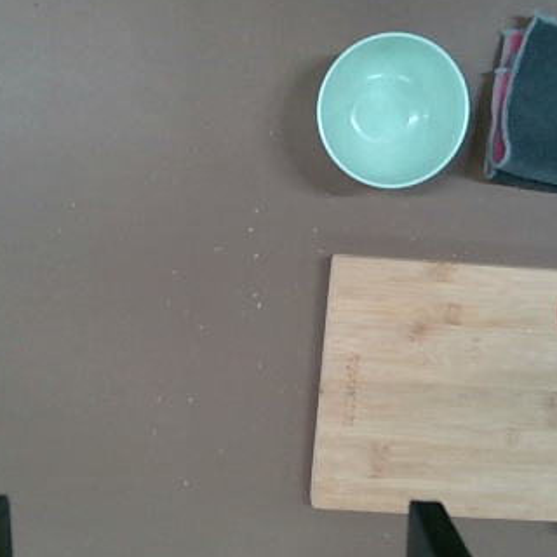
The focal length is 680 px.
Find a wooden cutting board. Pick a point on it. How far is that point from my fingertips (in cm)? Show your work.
Where the fingertips would meet: at (215, 516), depth: about 16.4 cm
Wooden cutting board: at (481, 382), depth: about 60.3 cm
Forward = object depth - fingertip depth = 60.3 - 16.4 = 43.9 cm
Right of the fingertips: about 20.9 cm
Down from the fingertips: about 4.0 cm
Distance = sqrt(forward^2 + right^2 + down^2) = sqrt(43.9^2 + 20.9^2 + 4.0^2) = 48.8 cm
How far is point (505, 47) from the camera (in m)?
0.560
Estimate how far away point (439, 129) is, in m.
0.546
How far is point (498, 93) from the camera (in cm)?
55.9
